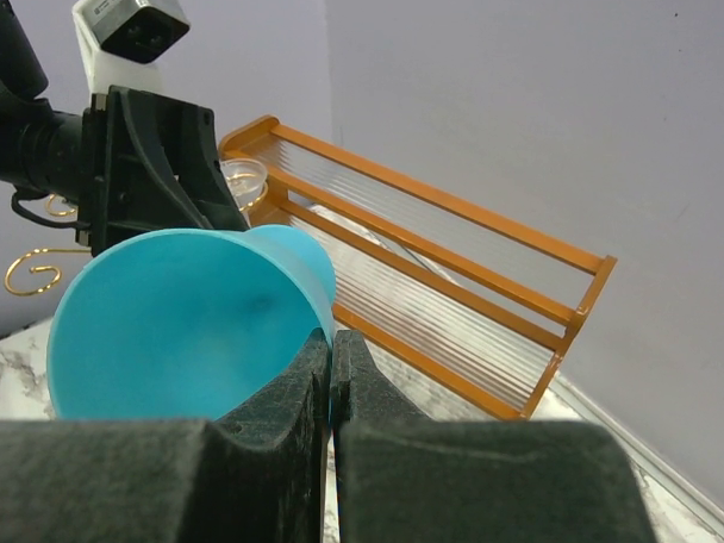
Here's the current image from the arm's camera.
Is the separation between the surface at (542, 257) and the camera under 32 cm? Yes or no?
No

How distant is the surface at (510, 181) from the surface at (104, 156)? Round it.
54 cm

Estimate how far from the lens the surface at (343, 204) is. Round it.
55 cm

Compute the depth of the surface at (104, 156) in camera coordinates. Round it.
27 cm

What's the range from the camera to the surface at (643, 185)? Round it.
52 cm

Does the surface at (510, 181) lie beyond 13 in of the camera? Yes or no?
Yes

